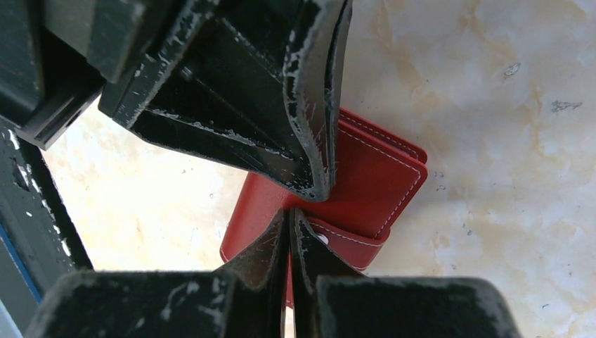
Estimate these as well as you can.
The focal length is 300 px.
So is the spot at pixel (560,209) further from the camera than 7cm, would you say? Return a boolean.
True
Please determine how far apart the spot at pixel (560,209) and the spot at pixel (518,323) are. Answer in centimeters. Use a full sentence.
In the real scene, the spot at pixel (560,209) and the spot at pixel (518,323) are separated by 7.0cm, point to point.
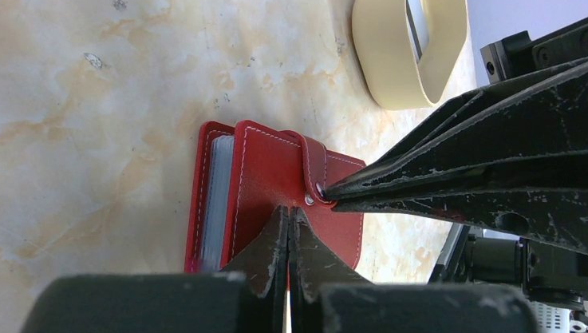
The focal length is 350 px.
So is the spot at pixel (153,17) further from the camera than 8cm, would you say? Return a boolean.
True
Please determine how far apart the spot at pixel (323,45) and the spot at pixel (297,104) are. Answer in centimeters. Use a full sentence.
In the real scene, the spot at pixel (323,45) and the spot at pixel (297,104) are separated by 5.2cm, point to point.
